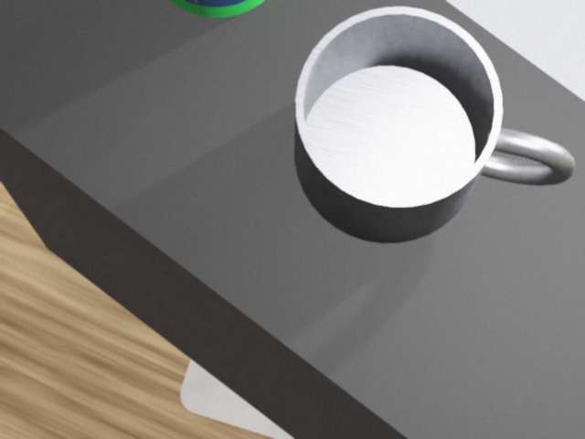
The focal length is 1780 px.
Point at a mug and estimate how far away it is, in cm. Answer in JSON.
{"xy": [406, 126], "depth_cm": 79.9}
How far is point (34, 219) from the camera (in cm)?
110.8
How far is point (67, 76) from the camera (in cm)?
80.7
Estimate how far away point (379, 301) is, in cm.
78.7
